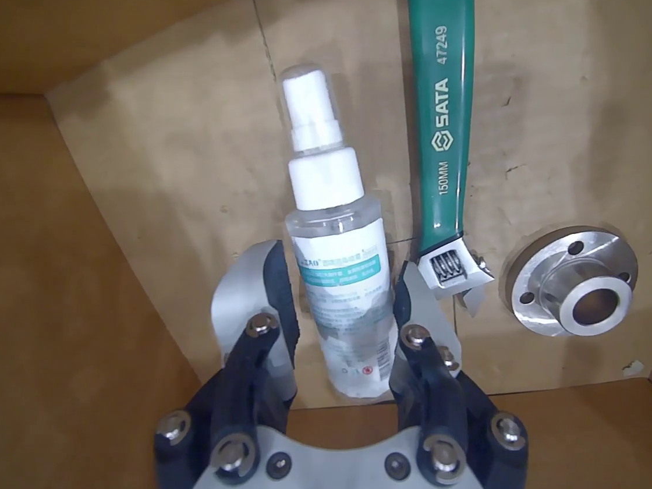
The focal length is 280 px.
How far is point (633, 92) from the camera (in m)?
0.093
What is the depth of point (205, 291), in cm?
16.3
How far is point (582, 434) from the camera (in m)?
0.136
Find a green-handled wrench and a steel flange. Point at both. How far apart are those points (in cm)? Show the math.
Green-handled wrench: pixel (445, 133), depth ≈ 10.0 cm
Steel flange: pixel (571, 289), depth ≈ 10.9 cm
Offset across the image ≈ 8.0 cm
Depth offset = 10.9 − 10.0 = 0.9 cm
Total distance = √(offset across the image² + depth offset²) = √(8.0² + 0.9²) = 8.1 cm
